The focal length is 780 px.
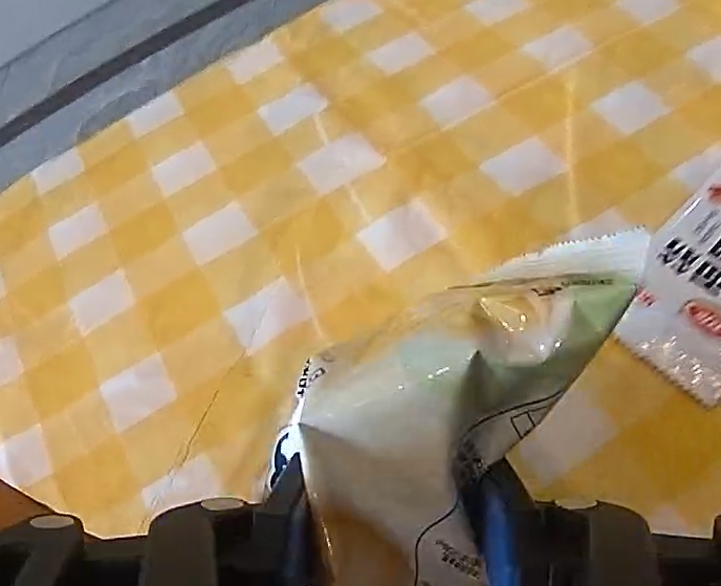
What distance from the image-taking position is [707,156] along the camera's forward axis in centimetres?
32.0

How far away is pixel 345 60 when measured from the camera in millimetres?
412

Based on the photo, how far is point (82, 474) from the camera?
0.299 m

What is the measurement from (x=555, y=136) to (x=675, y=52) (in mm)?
89

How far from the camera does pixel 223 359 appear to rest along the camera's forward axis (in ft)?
1.037

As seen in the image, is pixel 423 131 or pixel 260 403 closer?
pixel 260 403

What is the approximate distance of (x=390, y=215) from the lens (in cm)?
34.0

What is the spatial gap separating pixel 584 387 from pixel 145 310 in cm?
18.9

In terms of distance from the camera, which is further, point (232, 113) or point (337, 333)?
point (232, 113)

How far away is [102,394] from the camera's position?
319mm

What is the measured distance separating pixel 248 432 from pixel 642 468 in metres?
0.144

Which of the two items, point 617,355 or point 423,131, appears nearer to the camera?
point 617,355

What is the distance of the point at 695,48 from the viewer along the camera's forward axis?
0.362 metres

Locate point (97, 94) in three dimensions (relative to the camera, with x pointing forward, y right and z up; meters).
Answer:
(1.166, -0.416, 0.310)

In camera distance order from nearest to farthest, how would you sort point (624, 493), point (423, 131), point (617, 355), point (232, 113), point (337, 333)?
point (624, 493) → point (617, 355) → point (337, 333) → point (423, 131) → point (232, 113)

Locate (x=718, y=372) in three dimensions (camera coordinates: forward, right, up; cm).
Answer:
(26.1, 12.8, -2.9)

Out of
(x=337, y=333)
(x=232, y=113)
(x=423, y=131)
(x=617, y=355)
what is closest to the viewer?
(x=617, y=355)

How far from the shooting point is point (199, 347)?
32.1 centimetres

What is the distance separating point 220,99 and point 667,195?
241 mm

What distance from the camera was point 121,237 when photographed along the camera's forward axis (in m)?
0.371

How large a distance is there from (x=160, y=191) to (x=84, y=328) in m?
0.083

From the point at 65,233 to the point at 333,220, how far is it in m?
0.145

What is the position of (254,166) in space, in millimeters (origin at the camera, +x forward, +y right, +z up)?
(378, -52, 61)
